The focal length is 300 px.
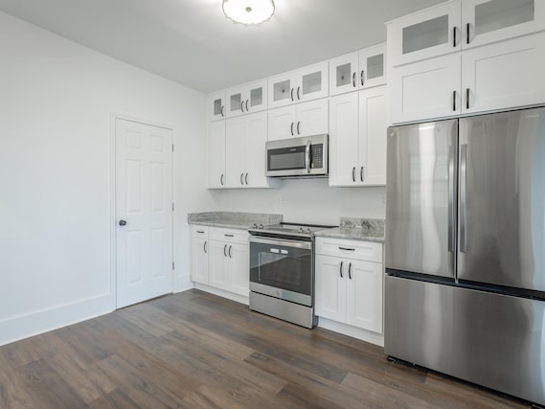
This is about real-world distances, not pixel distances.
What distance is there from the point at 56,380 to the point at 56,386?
0.07 m

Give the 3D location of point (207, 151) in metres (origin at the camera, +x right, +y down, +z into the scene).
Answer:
(-0.95, -0.77, 4.31)

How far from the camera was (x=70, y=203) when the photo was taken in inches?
113

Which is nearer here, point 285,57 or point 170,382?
point 170,382

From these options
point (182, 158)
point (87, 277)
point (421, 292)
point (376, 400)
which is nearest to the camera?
point (376, 400)

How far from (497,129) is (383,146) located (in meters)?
0.98

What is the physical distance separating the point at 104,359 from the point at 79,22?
9.20 ft

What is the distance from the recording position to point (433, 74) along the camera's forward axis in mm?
2272

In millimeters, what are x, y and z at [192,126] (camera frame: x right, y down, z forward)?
(-1120, -1078, 4085)

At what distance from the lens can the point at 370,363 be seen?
2325 millimetres

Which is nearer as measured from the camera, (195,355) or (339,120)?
(195,355)

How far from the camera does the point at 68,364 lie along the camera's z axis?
218 cm

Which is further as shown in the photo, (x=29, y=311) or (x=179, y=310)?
(x=179, y=310)

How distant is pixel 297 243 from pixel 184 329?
1360mm

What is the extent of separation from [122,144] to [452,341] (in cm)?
356

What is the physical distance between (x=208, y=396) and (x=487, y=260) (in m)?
2.01

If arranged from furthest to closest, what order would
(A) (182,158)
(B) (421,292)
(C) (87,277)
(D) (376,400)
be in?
(A) (182,158) → (C) (87,277) → (B) (421,292) → (D) (376,400)

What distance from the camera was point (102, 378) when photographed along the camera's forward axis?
6.64 ft

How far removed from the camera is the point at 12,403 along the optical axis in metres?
1.76

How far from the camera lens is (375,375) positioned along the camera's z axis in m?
2.16

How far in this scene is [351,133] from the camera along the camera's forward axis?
9.96ft

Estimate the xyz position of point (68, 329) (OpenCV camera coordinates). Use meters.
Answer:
(-1.94, 1.18, 2.74)

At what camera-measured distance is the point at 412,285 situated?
2272mm
